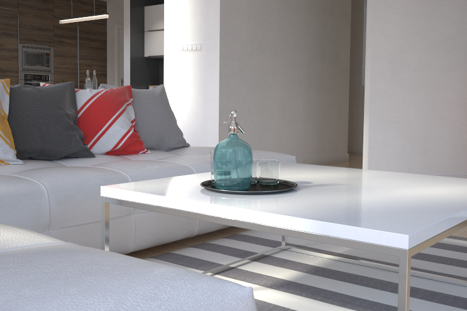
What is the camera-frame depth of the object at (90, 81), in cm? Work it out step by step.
Edges: (94, 70), (94, 89)
Physical size across the view ≈ 23.7 cm
Size in the image = 89 − 70 = 19 px
Focal length ≈ 560 px
Depth = focal length × physical size / size in the image = 560 × 23.7 / 19 = 698.5 cm
